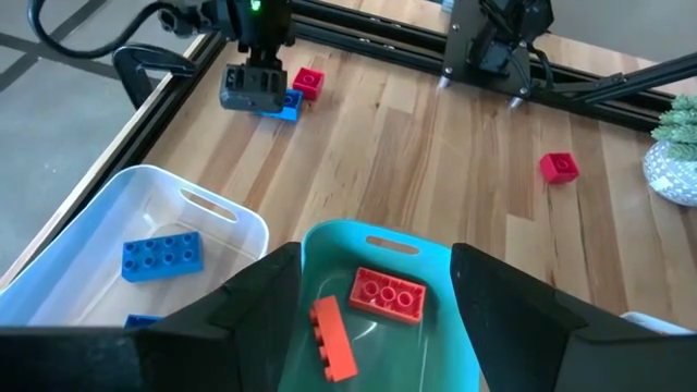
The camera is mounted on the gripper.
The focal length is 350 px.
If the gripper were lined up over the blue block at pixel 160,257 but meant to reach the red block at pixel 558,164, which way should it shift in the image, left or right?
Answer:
right
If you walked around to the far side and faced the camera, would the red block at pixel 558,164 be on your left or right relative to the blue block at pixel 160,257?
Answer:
left
